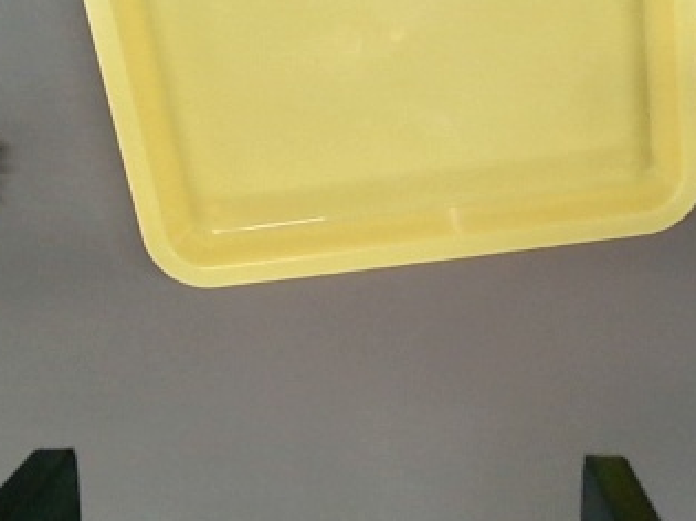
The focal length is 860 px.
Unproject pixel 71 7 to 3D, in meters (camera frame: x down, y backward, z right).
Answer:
(-0.147, -0.492, -0.161)

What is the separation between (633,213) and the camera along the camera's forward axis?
19.39 inches

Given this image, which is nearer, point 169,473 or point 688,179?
point 688,179

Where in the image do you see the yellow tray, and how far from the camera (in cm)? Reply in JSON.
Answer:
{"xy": [392, 16], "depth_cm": 47.8}

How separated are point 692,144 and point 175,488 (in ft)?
1.36

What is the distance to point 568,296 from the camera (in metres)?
0.54

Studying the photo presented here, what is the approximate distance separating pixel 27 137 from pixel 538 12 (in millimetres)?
316

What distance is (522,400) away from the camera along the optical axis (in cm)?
57.6

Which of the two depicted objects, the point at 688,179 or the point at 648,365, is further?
the point at 648,365

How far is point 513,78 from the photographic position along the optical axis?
0.49 meters

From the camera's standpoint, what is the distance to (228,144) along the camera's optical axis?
518 mm

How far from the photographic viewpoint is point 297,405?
0.59m

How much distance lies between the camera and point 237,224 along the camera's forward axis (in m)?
0.54

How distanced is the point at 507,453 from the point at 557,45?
11.01 inches

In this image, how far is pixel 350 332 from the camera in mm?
565

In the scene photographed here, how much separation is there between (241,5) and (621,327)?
12.24 inches

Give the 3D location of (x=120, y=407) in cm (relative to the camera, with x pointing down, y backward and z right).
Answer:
(9.8, -60.1, -15.3)

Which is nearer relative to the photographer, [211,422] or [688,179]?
[688,179]
